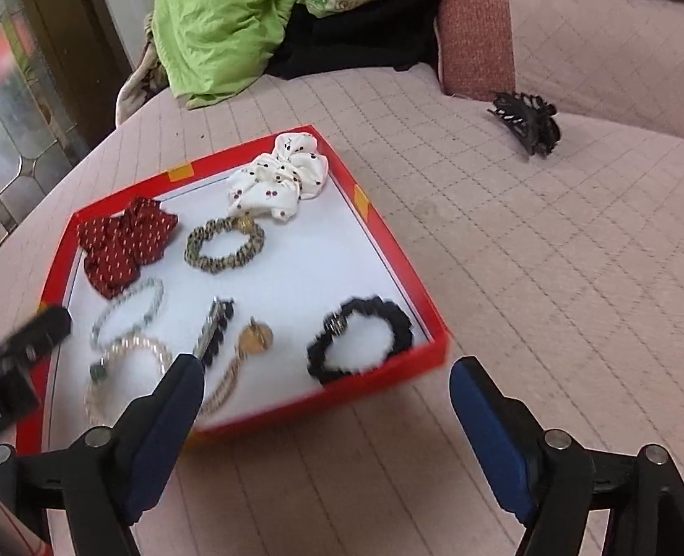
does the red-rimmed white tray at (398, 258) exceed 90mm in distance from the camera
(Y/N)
Y.
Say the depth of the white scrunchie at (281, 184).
I'd estimate 281mm.
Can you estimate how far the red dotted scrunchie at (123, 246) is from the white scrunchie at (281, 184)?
About 131mm apart.
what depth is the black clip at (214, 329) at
The black clip at (214, 329) sits about 222mm away.
